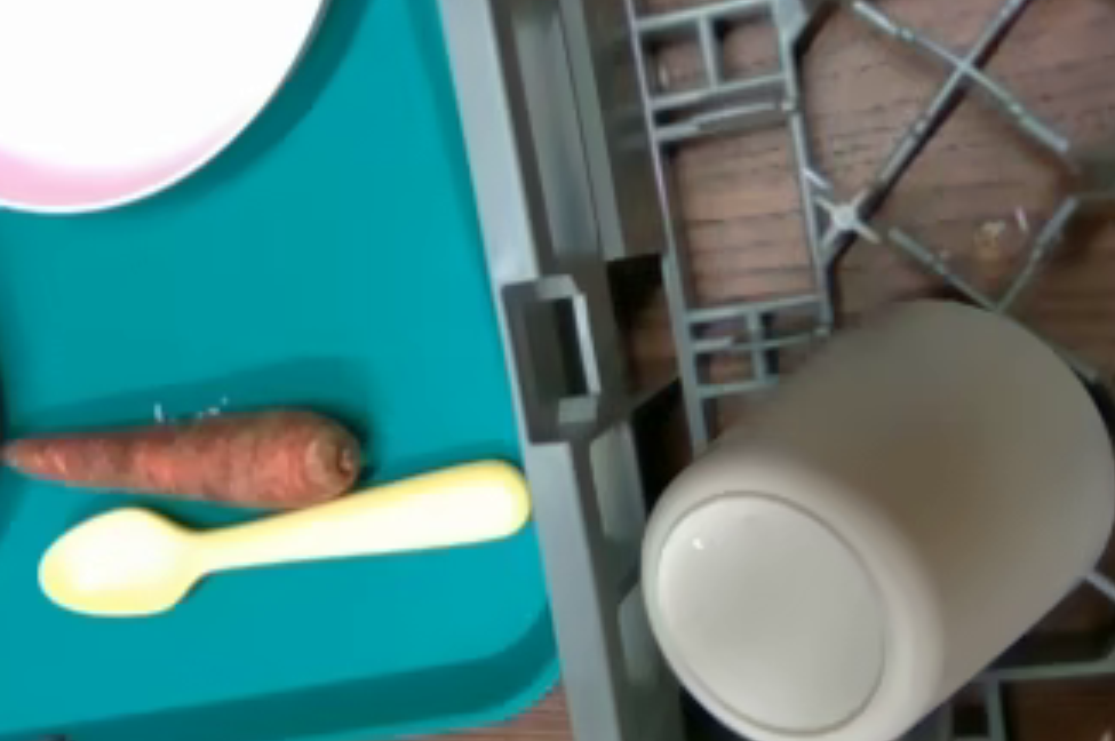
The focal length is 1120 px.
Question: How wide should I open the fingers to get around the white cup seen at (876, 530)? Report lengths in millimetres. Return JSON.
Answer: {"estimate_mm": 58}

Question: What's the camera's distance to the white cup seen at (876, 530)? Report lengths in millimetres. Return JSON.
Answer: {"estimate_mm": 172}

Question: How far is the pale yellow spoon seen at (128, 557) from where the picture was taken? Report lengths in millimetres. Return JSON.
Answer: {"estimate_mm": 333}

